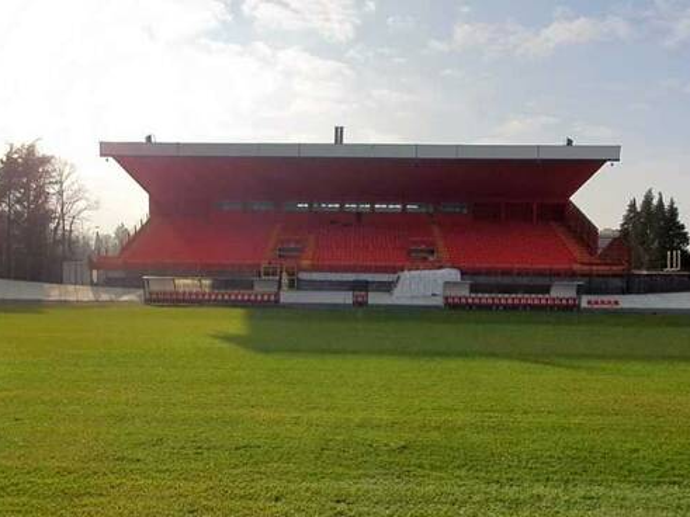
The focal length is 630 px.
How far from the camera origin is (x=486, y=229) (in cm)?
4126

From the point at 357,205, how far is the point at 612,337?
2903 centimetres

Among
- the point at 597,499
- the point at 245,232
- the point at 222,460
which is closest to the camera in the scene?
the point at 597,499

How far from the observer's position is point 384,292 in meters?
33.6

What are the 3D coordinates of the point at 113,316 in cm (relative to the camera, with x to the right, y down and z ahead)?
(-728, 183, 1992)

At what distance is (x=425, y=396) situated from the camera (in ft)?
25.2

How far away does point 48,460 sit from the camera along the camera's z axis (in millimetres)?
5039

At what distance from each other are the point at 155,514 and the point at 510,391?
17.3 feet

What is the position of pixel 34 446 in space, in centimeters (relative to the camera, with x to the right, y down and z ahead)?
(-265, 160, 544)

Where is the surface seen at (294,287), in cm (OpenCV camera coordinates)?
(-278, 159, 3465)

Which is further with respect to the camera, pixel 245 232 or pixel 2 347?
pixel 245 232

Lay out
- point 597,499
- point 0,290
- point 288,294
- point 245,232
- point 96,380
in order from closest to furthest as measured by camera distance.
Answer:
point 597,499
point 96,380
point 288,294
point 0,290
point 245,232

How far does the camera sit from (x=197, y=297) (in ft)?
87.5

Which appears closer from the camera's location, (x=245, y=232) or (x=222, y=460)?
(x=222, y=460)

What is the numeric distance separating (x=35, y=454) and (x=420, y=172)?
35.1 meters

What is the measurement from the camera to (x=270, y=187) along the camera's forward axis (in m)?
42.0

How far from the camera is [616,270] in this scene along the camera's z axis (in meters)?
34.5

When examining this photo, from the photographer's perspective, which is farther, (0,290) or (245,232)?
(245,232)

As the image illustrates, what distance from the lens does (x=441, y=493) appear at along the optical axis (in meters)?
4.34

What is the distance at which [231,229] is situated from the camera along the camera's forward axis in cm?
4170

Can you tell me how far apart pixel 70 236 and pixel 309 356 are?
58.8 m

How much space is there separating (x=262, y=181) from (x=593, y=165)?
2087 centimetres

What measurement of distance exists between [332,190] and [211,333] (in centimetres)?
2799
